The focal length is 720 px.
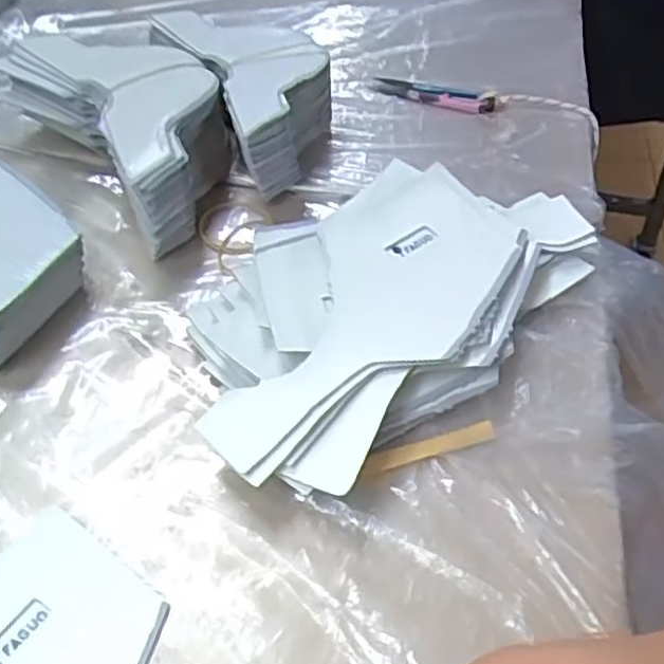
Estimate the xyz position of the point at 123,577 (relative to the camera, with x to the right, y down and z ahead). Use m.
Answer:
(-0.094, 0.111, 0.329)

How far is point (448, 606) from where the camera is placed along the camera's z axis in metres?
0.321

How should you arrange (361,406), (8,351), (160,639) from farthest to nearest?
(8,351), (361,406), (160,639)

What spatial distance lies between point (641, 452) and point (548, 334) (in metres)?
0.082

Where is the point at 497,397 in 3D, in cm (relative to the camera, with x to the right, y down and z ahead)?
(8.9, 3.5, 38.8)

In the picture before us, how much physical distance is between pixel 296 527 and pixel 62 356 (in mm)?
165

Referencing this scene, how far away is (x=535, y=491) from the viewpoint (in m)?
0.358

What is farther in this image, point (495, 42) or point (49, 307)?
point (495, 42)

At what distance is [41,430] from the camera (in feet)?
1.239

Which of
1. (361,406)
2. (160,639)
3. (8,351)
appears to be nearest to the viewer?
(160,639)

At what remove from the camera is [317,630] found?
31.5 centimetres

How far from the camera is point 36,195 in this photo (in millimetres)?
433

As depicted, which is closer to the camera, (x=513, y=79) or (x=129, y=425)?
(x=129, y=425)

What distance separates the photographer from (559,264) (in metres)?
0.441

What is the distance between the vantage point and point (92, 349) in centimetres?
41.0

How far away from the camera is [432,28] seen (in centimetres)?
65.3

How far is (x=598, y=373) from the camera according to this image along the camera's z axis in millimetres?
407

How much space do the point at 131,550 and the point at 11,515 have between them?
0.200 ft

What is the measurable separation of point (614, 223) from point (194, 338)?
1255 mm

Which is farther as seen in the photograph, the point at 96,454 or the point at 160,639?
the point at 96,454

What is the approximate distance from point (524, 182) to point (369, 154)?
112mm

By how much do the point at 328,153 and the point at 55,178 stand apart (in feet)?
0.620

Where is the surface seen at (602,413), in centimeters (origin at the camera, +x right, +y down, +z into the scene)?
(14.6, 4.4, 38.7)
